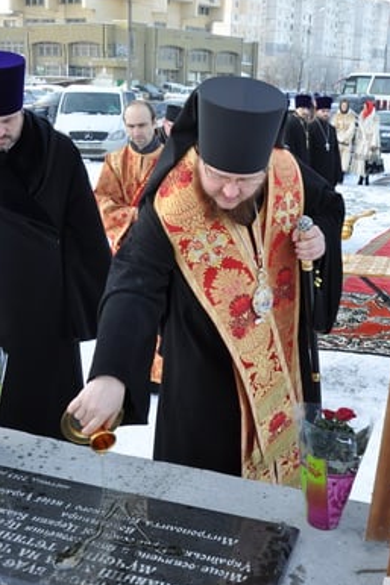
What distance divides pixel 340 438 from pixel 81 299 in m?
1.56

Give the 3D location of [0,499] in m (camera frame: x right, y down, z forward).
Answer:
(-0.41, 0.44, 1.56)

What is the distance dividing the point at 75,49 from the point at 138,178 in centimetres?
5013

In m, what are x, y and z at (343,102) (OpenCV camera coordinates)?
(3.26, -4.16, 15.99)

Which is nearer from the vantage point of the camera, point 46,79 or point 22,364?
point 22,364

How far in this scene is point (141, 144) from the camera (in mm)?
4885

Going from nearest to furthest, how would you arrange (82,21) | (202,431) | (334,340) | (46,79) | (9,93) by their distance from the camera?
(202,431) → (9,93) → (334,340) → (46,79) → (82,21)

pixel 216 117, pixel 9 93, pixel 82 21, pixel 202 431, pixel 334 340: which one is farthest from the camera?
pixel 82 21

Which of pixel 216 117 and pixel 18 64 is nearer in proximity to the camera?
pixel 216 117

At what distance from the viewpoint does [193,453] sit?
2.08 metres

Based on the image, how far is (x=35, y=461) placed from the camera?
1768mm

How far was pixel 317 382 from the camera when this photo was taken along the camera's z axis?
218cm

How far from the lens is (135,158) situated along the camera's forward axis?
488 centimetres

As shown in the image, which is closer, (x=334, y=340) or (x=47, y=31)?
(x=334, y=340)

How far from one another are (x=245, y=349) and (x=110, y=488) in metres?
0.55

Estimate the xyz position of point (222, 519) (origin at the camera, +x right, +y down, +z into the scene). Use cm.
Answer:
(6, 47, 149)

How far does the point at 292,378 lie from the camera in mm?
2105

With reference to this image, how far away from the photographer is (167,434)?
2.11 meters

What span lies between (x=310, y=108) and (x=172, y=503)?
9.78m

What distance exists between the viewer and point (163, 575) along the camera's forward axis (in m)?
1.30

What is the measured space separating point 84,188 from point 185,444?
3.77ft

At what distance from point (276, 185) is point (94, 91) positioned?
15.5m

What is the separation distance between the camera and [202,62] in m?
55.4
